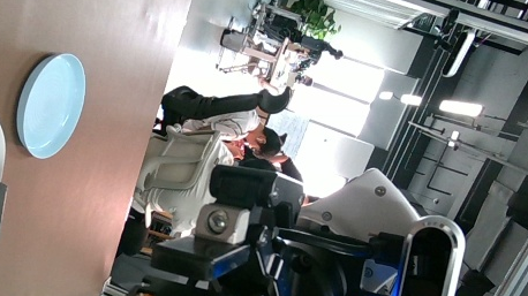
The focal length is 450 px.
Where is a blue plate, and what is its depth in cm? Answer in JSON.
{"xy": [52, 96], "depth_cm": 75.6}
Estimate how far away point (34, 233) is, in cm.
89.8
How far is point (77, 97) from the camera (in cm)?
82.9
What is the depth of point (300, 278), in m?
0.247
